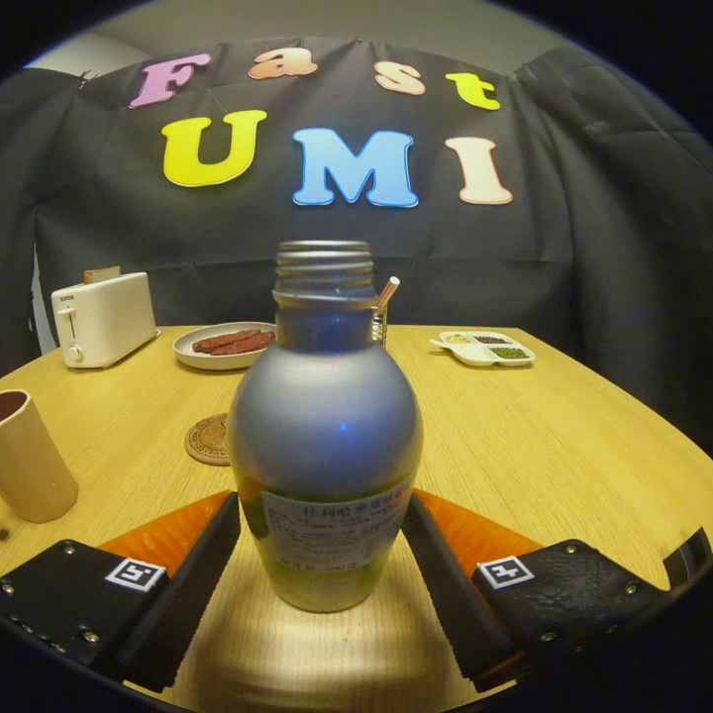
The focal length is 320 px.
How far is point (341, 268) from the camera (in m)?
0.08
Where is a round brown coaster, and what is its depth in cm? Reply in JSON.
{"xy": [207, 441], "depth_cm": 28.7}
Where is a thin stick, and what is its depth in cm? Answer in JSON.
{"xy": [386, 293], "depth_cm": 38.3}
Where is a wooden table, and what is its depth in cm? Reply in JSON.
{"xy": [554, 446], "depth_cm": 24.6}
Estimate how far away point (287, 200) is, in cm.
68.6
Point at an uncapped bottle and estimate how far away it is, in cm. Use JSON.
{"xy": [324, 426], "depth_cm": 8.4}
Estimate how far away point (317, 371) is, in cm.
8.9
